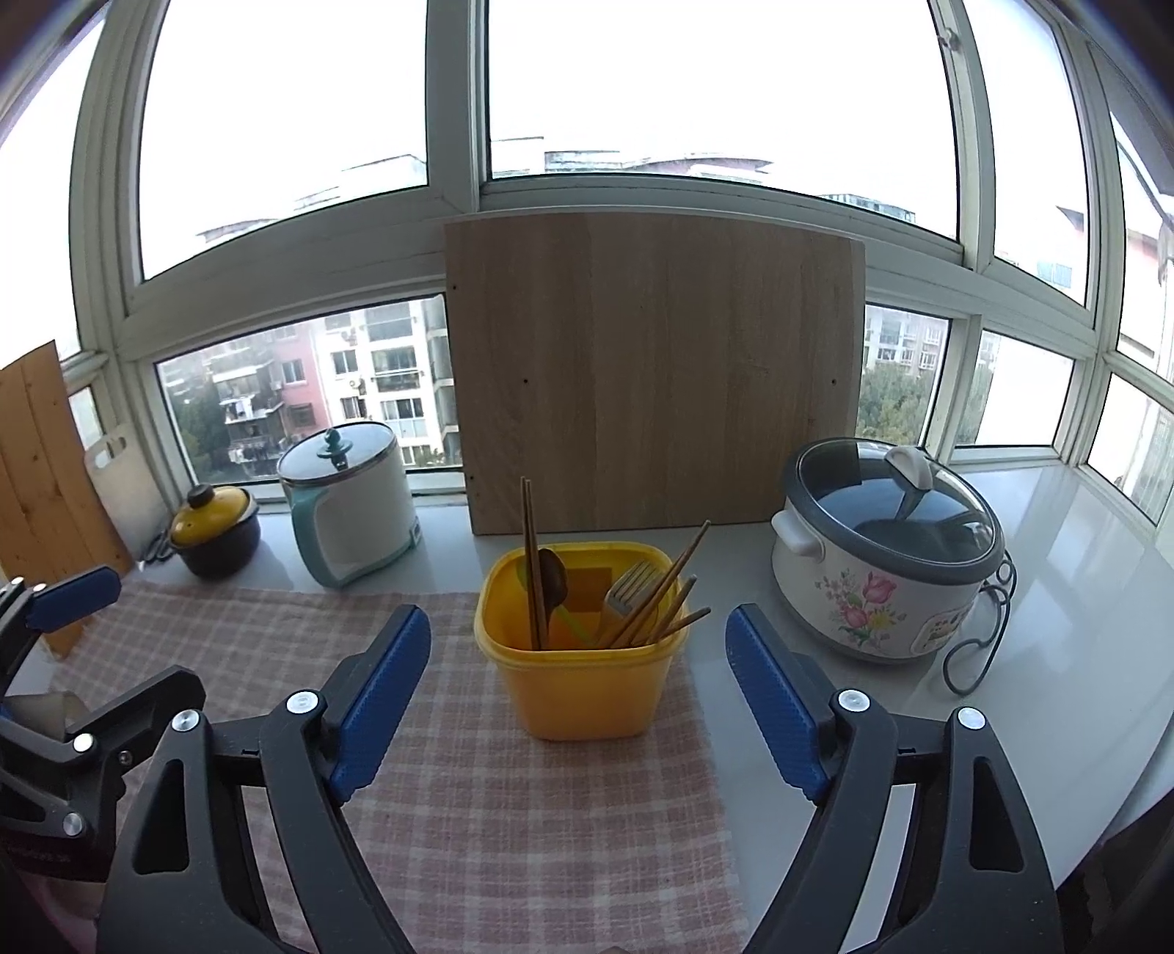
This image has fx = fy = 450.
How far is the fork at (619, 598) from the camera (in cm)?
35.8
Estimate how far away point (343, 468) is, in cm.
47.0
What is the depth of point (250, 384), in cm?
61.7
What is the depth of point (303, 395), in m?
0.641
